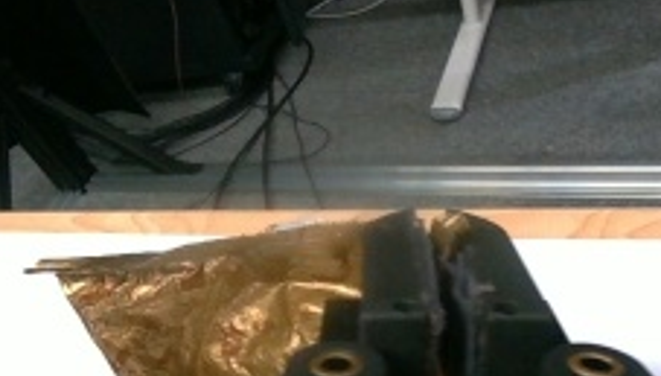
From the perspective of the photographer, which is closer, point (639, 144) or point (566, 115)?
point (639, 144)

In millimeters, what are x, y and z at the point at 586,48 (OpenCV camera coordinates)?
(592, -321, 1453)

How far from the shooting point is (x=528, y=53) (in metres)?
1.509

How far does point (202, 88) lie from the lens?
1.739 metres

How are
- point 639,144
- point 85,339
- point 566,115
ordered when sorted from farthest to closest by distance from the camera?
point 566,115 → point 639,144 → point 85,339

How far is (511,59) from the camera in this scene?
151.2 cm

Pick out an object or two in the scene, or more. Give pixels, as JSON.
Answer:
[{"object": "gold foil packet", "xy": [219, 327]}]

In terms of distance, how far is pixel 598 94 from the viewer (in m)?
1.329

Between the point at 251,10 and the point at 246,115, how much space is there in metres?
0.286

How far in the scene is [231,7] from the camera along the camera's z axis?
162.5 centimetres

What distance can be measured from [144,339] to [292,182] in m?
1.297

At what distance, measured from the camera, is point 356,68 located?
168.8cm

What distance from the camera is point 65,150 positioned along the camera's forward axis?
1.616 metres

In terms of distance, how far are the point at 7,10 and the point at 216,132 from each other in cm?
52.5

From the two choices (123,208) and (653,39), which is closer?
(653,39)

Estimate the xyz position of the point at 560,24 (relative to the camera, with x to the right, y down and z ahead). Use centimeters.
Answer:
(56.5, -39.7, 155.2)

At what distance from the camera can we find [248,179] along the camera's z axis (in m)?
1.486

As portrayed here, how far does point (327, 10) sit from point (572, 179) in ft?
3.444
